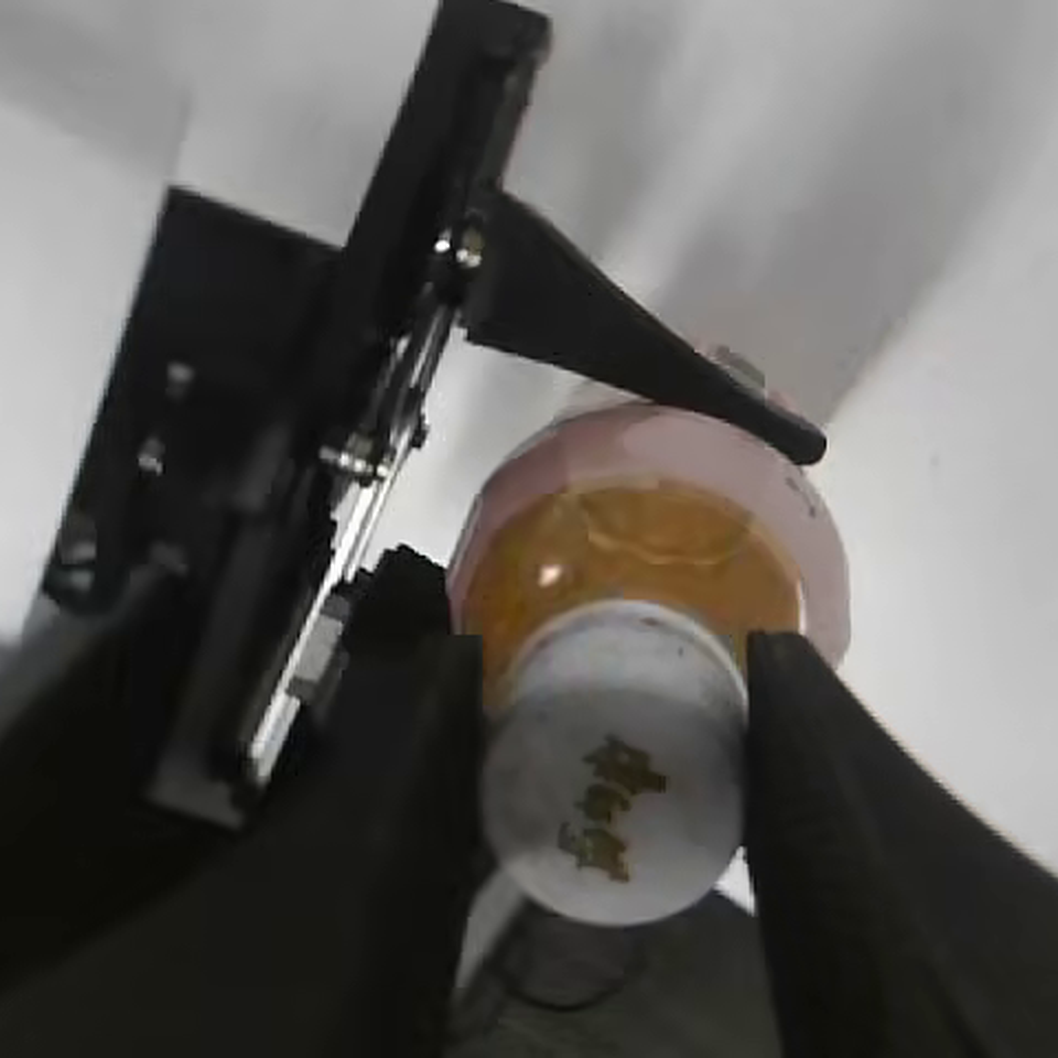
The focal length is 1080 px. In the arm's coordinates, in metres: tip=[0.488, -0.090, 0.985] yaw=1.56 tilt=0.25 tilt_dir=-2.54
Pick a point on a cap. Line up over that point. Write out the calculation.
Cap: at (613, 796)
Where the gripper would land: (618, 715)
Offset right in the image ≈ 0.002 m
Offset up in the image ≈ -0.001 m
Image right, in the arm's axes = (cos(yaw), sin(yaw)) = (cos(1.56), sin(1.56)) = (0.011, 1.000)
Image up, in the arm's axes = (-sin(yaw), cos(yaw)) = (-1.000, 0.011)
Move = offset right * image right + offset up * image up = 0.002 * (0.011, 1.000) + (-0.001) * (-1.000, 0.011) = (0.001, 0.002) m
Goal = tip + move = (0.488, -0.090) + (0.001, 0.002) = (0.489, -0.088) m
Distance to move = sqrt(0.001^2 + 0.002^2) = 0.002 m
Lined up already (within 0.02 m)? 0.002 < 0.02, so yes
